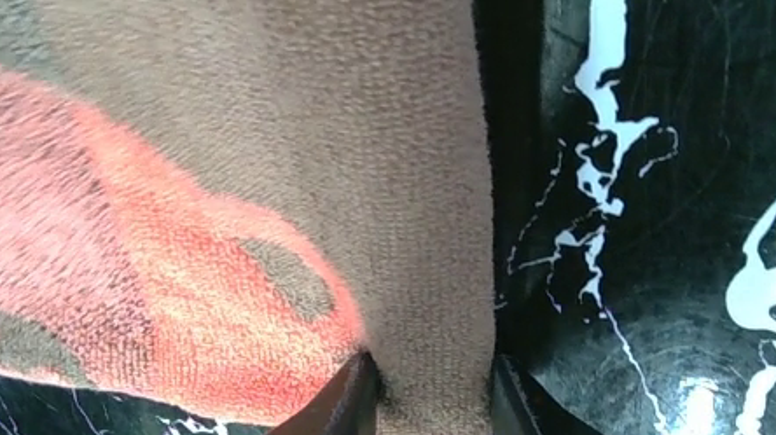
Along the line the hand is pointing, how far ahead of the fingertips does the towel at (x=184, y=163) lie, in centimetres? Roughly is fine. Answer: Around 2 centimetres forward.
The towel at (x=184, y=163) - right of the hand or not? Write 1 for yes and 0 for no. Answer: 0
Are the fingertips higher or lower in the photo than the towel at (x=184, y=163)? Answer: In the photo, the fingertips appear lower than the towel at (x=184, y=163).
